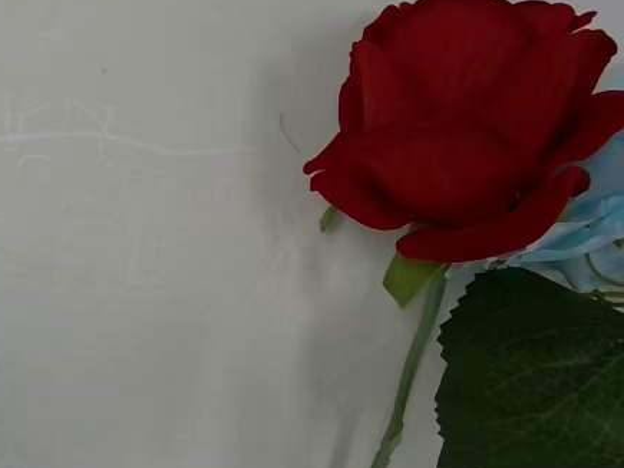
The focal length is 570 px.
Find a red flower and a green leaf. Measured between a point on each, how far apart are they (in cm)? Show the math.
Red flower: pixel (481, 125), depth: about 14.4 cm
Green leaf: pixel (534, 384), depth: about 15.4 cm
Offset across the image: about 7.1 cm
Depth offset = 15.4 - 14.4 = 1.0 cm
Total distance = sqrt(offset across the image^2 + depth offset^2) = sqrt(7.1^2 + 1.0^2) = 7.2 cm
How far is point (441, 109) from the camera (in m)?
0.148
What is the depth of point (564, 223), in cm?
14.9
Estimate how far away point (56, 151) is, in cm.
19.9
